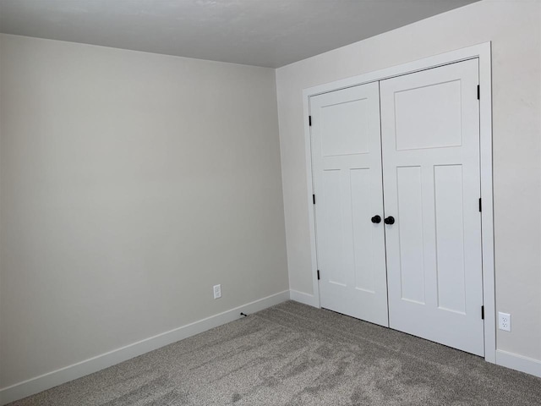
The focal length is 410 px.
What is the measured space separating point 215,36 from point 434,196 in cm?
198

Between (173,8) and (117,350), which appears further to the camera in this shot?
(117,350)

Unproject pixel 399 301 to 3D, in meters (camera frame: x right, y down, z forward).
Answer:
(1.05, 0.81, 3.34)

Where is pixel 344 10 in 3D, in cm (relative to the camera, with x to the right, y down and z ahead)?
(47, -123, 262)

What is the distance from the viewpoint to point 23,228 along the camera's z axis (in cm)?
270

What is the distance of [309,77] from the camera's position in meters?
3.81

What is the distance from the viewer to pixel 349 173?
3.59 m

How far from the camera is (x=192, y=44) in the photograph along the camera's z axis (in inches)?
123

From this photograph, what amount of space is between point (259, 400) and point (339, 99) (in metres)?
2.47

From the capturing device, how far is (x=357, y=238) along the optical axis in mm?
3600

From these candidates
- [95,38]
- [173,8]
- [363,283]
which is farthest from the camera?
[363,283]

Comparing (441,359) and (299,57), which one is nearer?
(441,359)

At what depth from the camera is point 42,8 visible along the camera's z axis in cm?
228

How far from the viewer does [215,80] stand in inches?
144

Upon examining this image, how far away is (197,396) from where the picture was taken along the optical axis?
2598 mm

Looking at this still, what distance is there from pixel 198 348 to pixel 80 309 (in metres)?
0.95

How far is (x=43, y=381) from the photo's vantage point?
278cm

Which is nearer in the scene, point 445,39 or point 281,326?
point 445,39

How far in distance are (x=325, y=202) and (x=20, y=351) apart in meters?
2.63

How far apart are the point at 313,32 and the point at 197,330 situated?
2626 mm

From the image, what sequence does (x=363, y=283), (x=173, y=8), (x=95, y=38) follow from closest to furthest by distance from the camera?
1. (x=173, y=8)
2. (x=95, y=38)
3. (x=363, y=283)

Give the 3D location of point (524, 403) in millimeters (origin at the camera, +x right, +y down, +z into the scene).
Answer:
(1442, 1135, 2318)

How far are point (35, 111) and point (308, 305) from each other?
9.48 feet
